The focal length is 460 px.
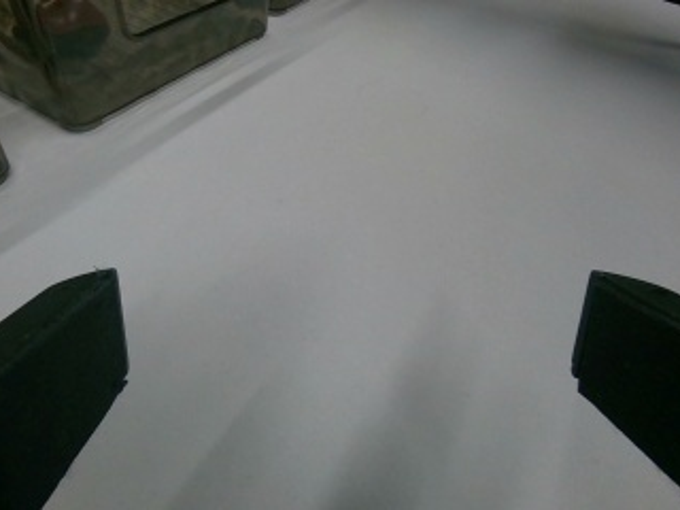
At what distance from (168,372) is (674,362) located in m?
0.123

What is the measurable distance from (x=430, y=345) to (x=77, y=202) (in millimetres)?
145

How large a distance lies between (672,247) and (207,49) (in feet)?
0.818

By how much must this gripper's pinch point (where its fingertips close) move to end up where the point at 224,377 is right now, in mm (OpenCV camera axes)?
(-37, 30, 25)

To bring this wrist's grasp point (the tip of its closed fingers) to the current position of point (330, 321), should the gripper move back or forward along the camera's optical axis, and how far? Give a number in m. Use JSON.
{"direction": "forward", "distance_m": 0.046}

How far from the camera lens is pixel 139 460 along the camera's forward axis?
0.119 meters

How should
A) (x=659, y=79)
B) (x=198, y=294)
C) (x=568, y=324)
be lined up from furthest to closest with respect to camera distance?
(x=659, y=79), (x=568, y=324), (x=198, y=294)

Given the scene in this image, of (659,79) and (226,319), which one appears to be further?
(659,79)

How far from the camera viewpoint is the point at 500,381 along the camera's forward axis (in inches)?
6.15

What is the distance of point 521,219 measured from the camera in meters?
0.215

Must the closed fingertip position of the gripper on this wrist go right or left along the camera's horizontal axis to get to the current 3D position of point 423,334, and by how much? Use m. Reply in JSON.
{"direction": "right", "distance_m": 0.027}

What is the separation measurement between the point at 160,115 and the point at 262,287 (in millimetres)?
116

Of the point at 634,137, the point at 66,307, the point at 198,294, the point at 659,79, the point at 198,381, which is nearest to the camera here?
the point at 66,307

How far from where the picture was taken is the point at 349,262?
18.0 centimetres

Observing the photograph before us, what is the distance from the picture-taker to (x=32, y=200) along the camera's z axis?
0.566ft

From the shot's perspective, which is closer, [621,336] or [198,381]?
[621,336]

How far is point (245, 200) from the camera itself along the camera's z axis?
0.630ft

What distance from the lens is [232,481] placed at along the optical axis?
12.1 centimetres

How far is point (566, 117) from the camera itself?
0.936ft

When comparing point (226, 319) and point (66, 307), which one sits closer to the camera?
point (66, 307)

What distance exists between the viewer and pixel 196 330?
0.148 meters

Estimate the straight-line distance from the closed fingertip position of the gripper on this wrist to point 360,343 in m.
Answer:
0.048

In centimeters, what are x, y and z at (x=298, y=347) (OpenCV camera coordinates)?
(-1.4, 3.0, 15.1)

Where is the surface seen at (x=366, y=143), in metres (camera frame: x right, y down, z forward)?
(0.013, -0.056, 0.235)

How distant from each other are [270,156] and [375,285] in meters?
0.084

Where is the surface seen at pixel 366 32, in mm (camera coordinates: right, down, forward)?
(18, -154, 321)
